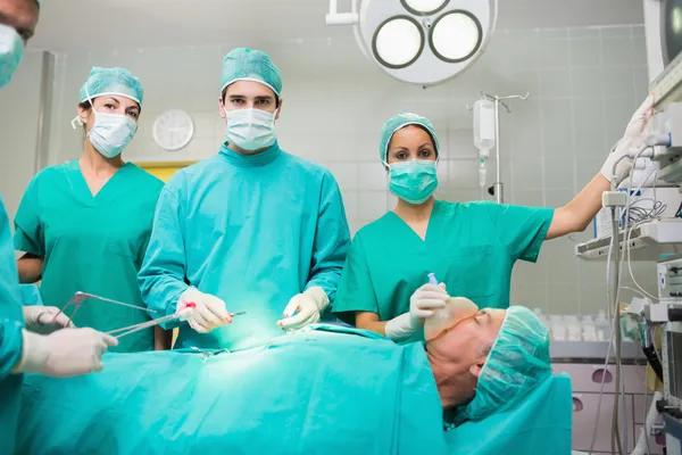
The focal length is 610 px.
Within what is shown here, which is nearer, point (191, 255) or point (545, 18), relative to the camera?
point (191, 255)

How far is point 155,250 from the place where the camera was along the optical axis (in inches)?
67.3

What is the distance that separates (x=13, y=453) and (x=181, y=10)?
294 centimetres

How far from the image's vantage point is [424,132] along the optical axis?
6.13 ft

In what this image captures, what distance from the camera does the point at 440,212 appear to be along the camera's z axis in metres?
1.86

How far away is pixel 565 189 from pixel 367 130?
121 centimetres

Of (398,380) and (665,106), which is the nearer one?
(398,380)

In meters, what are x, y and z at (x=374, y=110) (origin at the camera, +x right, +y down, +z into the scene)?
(0.20, -0.71, 3.71)

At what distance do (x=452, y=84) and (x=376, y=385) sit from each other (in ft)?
9.17

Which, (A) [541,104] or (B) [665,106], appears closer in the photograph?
(B) [665,106]

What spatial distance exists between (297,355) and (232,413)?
0.59 ft

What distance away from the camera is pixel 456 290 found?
1.73 m

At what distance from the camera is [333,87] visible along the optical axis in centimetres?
377

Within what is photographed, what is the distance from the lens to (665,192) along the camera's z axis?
2283 millimetres

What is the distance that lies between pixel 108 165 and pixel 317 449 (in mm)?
1431

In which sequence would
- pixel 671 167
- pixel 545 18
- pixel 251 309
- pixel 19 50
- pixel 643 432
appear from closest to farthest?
pixel 19 50, pixel 671 167, pixel 251 309, pixel 643 432, pixel 545 18

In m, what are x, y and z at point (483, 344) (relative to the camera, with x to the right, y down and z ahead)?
(0.30, 0.25, 1.29)

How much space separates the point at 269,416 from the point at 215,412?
0.11 m

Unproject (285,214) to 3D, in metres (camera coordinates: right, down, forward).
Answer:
(-0.16, -0.04, 1.77)

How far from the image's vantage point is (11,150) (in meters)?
3.98

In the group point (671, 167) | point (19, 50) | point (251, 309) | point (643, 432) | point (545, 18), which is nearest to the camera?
point (19, 50)

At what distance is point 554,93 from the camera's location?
356cm

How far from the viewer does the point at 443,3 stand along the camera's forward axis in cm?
212
